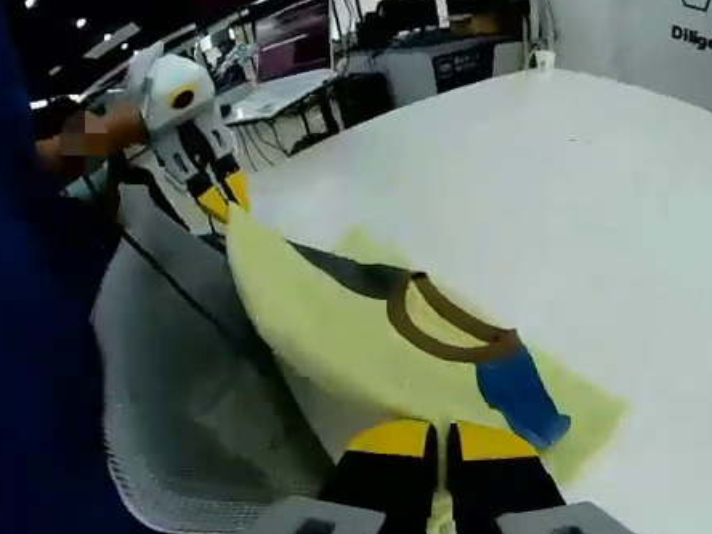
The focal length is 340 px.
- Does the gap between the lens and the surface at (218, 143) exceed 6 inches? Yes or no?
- yes
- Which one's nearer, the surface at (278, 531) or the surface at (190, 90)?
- Of the surface at (278, 531) and the surface at (190, 90), nearest the camera position is the surface at (278, 531).
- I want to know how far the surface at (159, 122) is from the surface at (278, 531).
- The direct distance between the surface at (159, 122) and the surface at (278, 531) works out to 12.2 inches.
